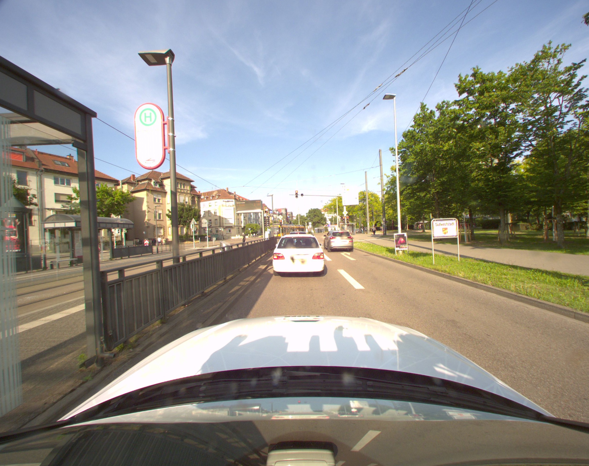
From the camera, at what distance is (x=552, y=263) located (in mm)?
7063

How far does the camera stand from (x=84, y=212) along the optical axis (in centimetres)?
224

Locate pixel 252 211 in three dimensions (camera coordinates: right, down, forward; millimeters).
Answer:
(-2953, -1238, 13957)

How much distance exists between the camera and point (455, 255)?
9.89m

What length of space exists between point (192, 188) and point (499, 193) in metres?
61.1

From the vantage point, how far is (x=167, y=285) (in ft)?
11.5

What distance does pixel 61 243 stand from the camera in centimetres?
843

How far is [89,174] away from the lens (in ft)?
7.50

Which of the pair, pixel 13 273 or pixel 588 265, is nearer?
pixel 13 273

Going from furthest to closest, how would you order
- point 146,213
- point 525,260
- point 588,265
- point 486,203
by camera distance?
1. point 146,213
2. point 486,203
3. point 525,260
4. point 588,265

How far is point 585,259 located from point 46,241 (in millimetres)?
19209

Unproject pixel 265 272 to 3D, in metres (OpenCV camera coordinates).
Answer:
(-1.27, 1.52, 8.42)

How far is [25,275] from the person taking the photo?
1.67m

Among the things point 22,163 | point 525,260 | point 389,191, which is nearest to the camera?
point 22,163

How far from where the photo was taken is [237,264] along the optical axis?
24.4 ft

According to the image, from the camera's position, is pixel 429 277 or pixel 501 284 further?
pixel 429 277

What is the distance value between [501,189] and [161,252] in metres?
27.1

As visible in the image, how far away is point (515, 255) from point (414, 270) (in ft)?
14.8

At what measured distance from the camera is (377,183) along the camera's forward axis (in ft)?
93.5

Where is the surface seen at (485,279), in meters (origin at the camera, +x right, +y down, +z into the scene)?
(5.03, 1.28, 5.94)

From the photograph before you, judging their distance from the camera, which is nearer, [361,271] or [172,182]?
[172,182]

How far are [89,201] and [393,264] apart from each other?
1027 centimetres

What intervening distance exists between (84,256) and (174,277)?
5.25ft
